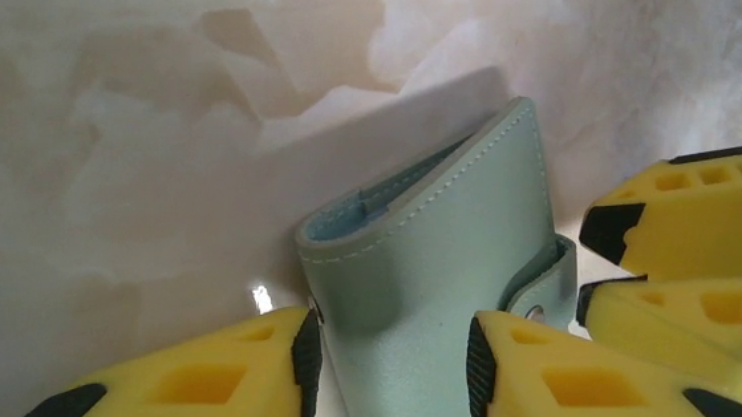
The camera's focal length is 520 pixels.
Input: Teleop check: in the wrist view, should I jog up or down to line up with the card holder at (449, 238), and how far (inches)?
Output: Up: 0.3 inches
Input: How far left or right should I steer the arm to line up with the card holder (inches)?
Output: Right: 0.4 inches
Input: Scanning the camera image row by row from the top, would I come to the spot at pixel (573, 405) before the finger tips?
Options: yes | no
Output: no
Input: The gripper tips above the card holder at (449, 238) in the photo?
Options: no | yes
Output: no
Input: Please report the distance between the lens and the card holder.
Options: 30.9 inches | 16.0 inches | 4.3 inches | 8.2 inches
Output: 4.3 inches
